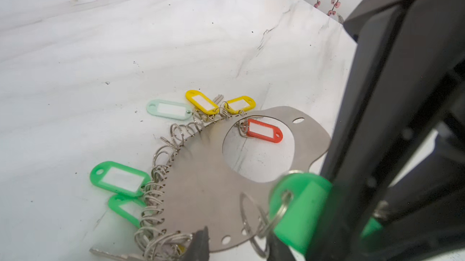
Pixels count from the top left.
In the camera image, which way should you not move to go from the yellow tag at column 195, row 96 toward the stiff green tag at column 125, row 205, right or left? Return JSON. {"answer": "right"}
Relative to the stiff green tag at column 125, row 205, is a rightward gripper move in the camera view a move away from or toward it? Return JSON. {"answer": "away from"}
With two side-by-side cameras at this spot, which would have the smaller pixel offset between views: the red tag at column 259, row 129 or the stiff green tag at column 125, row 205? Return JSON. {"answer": "the red tag"}
